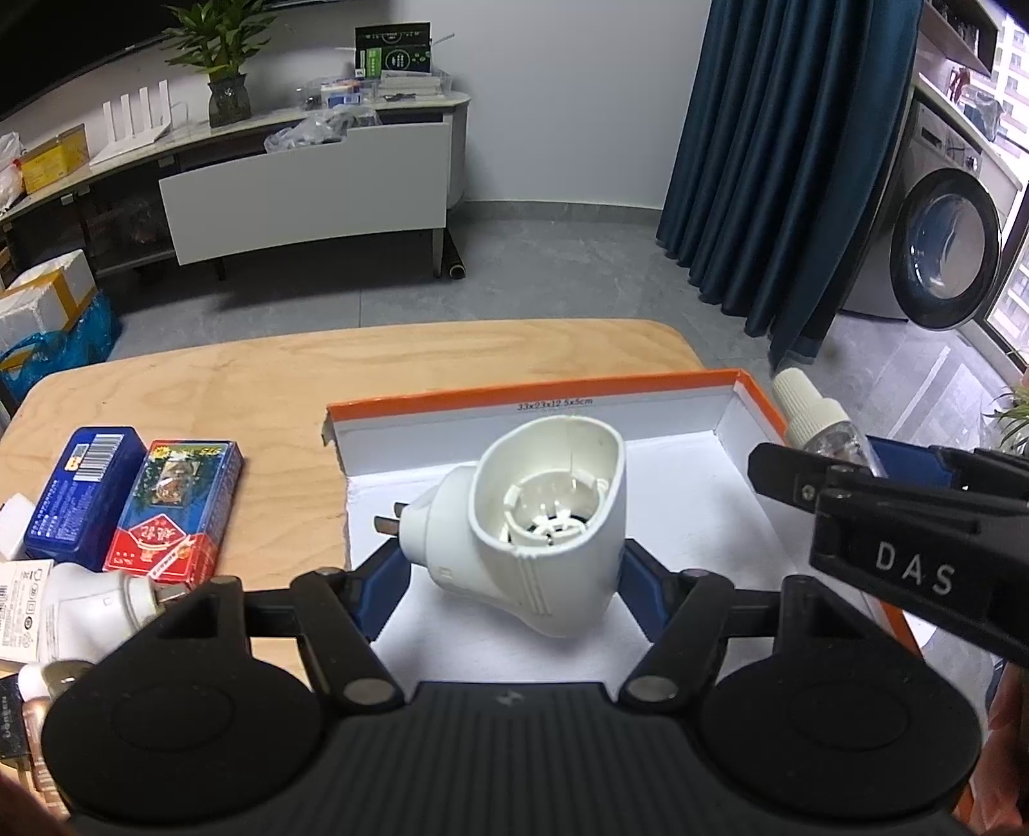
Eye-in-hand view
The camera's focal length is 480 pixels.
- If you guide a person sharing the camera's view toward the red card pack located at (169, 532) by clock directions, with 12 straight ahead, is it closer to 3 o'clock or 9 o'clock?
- 9 o'clock
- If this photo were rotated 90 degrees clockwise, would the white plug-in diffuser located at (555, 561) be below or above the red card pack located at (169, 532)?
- below
